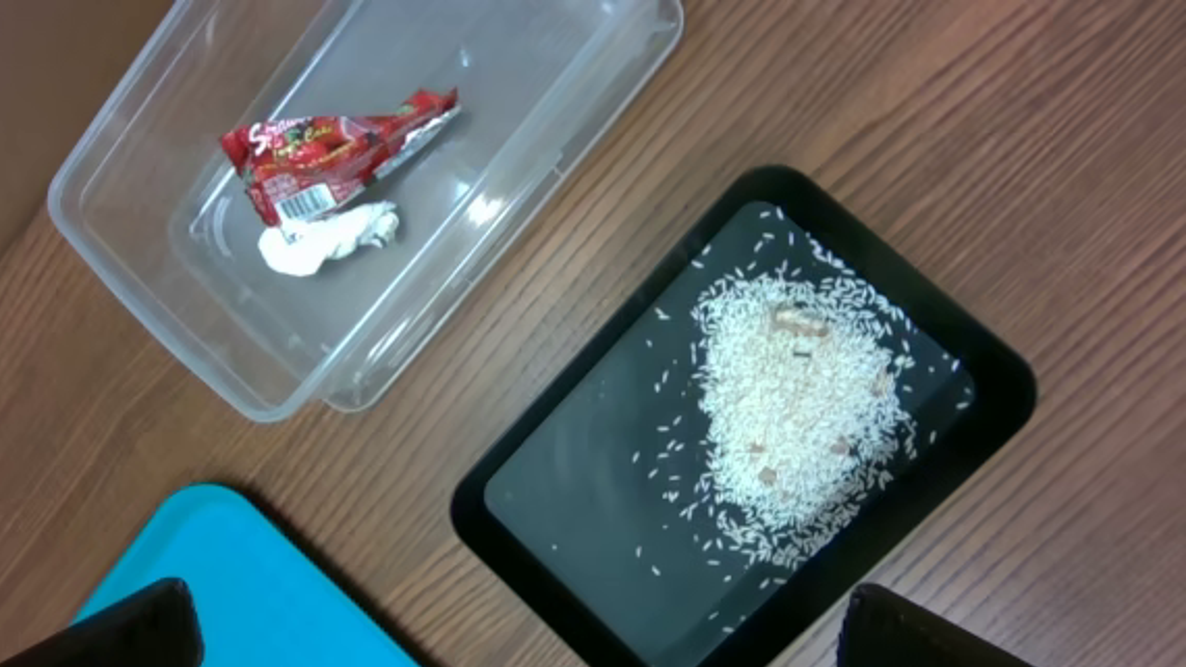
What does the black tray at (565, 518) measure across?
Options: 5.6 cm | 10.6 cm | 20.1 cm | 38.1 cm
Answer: 20.1 cm
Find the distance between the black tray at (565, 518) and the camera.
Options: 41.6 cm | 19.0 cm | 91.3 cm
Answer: 41.6 cm
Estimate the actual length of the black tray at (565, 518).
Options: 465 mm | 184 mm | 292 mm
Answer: 292 mm
